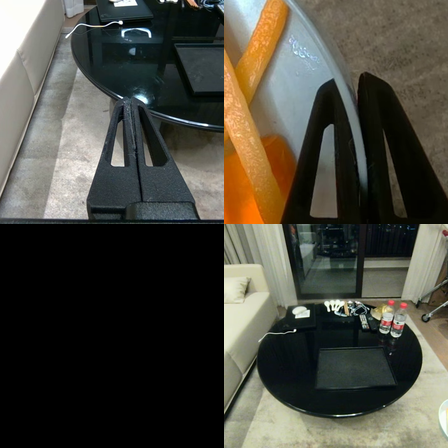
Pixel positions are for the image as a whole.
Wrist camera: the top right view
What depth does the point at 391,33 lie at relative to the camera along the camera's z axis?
0.711 metres

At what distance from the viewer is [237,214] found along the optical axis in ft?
0.457

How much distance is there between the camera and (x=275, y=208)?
0.124m

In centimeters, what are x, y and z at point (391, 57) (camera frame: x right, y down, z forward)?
(9.5, -9.6, 71.7)

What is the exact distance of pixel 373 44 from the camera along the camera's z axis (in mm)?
719

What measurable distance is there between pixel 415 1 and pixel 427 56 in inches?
3.79

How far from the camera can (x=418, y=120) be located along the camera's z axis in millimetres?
724

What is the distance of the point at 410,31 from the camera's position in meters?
0.706

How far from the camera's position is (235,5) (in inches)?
5.48

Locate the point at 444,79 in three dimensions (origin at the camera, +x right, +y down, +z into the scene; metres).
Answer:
(0.184, -0.055, 0.708)

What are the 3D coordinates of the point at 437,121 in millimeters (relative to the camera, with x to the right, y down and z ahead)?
(175, 17, 720)

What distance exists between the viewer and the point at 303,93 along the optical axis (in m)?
0.141

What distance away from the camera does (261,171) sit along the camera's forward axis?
12.4 cm
